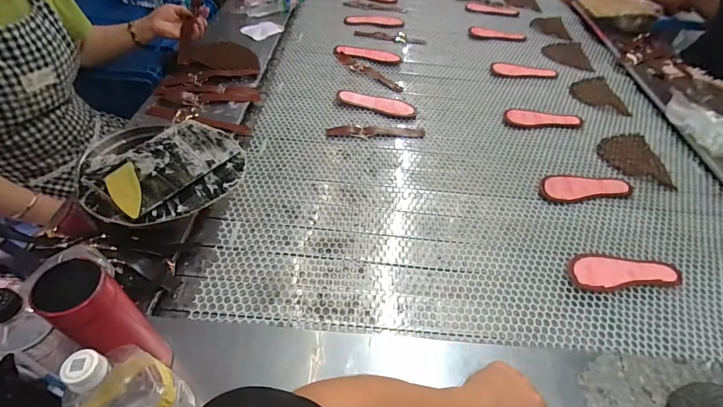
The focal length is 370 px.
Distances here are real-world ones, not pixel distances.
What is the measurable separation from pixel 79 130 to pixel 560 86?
1.389 m

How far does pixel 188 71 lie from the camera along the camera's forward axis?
100.0 cm

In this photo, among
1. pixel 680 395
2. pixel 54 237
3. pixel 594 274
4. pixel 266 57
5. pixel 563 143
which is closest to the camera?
pixel 680 395

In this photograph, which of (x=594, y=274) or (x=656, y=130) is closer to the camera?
(x=594, y=274)

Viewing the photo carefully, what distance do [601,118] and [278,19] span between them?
1117 millimetres

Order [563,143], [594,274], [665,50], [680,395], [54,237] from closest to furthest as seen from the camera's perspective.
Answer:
1. [680,395]
2. [54,237]
3. [594,274]
4. [563,143]
5. [665,50]

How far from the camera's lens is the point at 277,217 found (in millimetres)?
757

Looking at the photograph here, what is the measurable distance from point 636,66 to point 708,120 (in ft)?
1.417

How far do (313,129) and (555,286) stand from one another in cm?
65.8

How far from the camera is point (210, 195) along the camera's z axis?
640 millimetres

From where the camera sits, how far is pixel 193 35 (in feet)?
3.238

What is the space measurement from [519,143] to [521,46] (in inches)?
23.94

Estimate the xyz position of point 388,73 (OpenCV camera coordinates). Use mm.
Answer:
(86, -414, 1175)

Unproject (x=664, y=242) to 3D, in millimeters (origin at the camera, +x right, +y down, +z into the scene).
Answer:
(664, 85, 808)

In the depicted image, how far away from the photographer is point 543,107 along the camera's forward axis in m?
1.101

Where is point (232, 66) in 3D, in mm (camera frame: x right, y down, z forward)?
(-368, -392, 1055)

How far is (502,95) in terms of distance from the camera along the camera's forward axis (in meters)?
1.135

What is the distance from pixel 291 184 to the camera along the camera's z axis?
0.820 m

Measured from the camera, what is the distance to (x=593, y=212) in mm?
844

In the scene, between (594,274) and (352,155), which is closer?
(594,274)

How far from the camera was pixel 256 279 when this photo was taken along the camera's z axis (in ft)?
2.179

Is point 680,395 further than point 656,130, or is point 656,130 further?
point 656,130

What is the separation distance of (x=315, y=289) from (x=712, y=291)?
0.797m
